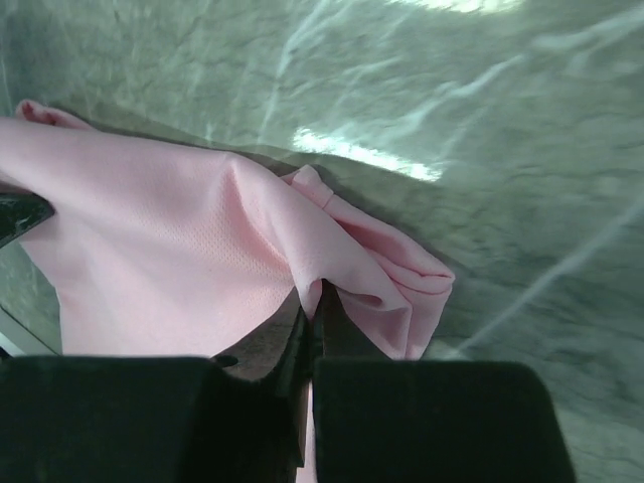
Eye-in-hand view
What's the depth to the spot at x=153, y=287 (mm)? A rough figure will do. Reply in plain English. -> It's roughly 211 mm from the lens.
What's the depth to the spot at x=372, y=179 (mm)? A rough figure will do. Reply in plain English. -> It's roughly 131 mm from the lens.
What's the depth to the spot at x=476, y=28 (mm)? A rough figure will do. Reply in plain English. -> It's roughly 99 mm from the lens.
What's the depth to the spot at x=213, y=347 (mm)? A rough figure will do. Reply in plain English. -> It's roughly 207 mm from the lens.
What's the depth to the spot at x=533, y=450 (mm)? A rough figure will do. Reply in plain English. -> It's roughly 29 mm from the lens.
